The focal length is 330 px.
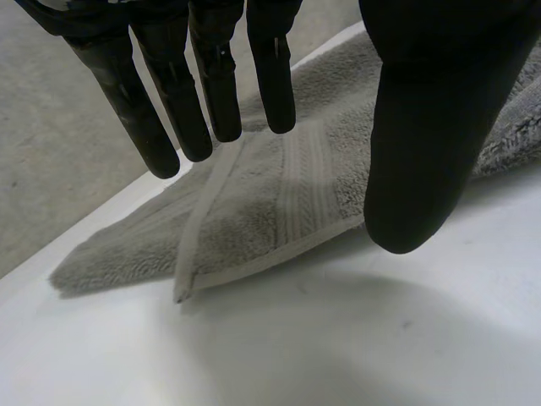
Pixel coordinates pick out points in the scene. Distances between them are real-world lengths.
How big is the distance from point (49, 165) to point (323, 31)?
718mm

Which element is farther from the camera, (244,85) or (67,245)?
(244,85)

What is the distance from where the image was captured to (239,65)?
722 millimetres

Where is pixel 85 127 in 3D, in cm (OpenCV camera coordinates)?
(-31.0, -13.1, 55.0)

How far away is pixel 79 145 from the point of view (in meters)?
0.55

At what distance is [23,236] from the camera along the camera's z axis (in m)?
0.51

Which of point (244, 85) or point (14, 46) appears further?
point (244, 85)

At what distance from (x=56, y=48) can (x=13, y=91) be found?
0.09 metres

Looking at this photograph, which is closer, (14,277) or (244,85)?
(14,277)

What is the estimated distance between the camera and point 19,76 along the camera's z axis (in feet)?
1.62

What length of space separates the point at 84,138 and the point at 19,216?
15.7cm

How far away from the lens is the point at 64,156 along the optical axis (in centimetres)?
53.4

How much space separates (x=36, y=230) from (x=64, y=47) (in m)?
0.29

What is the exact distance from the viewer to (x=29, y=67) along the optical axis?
49.8cm

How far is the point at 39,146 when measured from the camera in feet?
1.68

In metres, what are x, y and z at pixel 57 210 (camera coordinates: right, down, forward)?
(-0.346, 0.007, 0.534)

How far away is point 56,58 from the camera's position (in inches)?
20.41

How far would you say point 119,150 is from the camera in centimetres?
58.5

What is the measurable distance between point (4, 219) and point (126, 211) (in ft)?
0.63

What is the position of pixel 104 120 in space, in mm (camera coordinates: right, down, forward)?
(-287, -147, 567)

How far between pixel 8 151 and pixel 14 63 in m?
0.13
